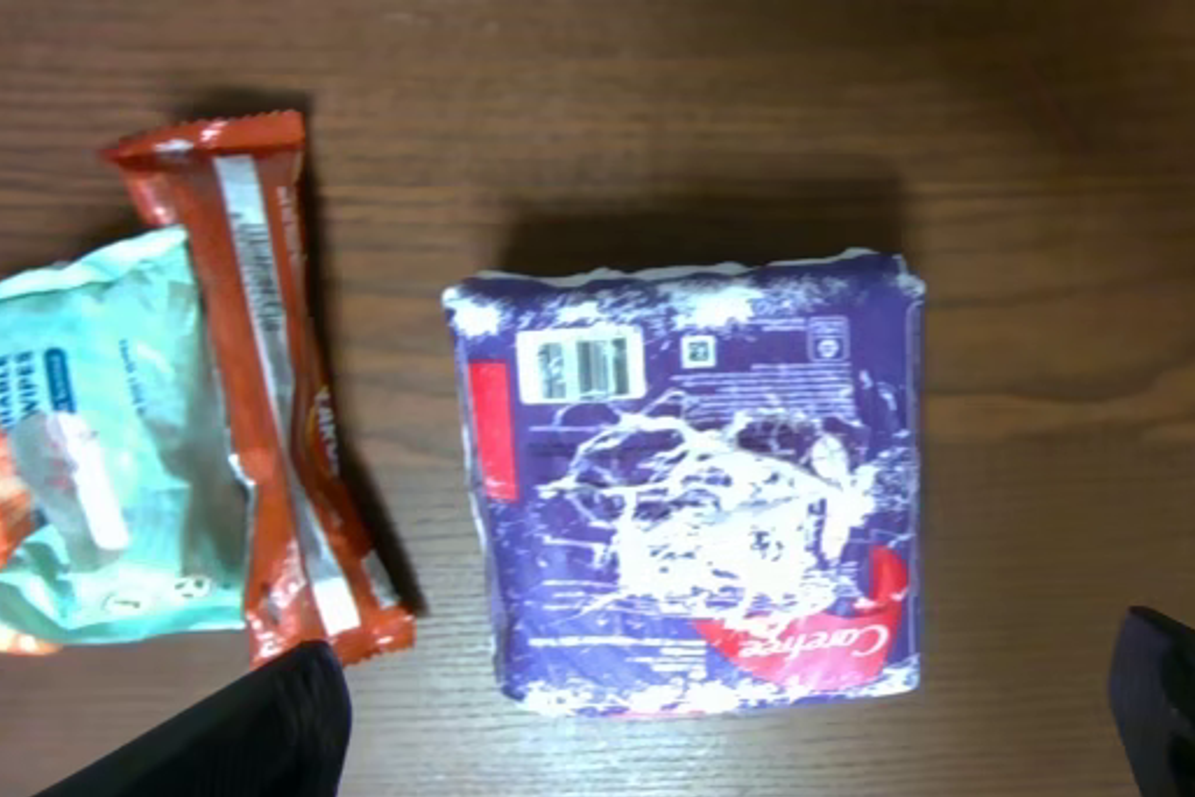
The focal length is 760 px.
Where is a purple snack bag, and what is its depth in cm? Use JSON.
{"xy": [693, 406], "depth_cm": 19.3}
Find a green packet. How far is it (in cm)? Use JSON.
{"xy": [92, 360], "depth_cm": 20.4}
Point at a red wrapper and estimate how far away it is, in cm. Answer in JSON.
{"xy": [210, 171], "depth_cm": 21.3}
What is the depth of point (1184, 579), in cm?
27.3
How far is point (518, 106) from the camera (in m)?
0.236
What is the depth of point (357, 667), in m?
0.263
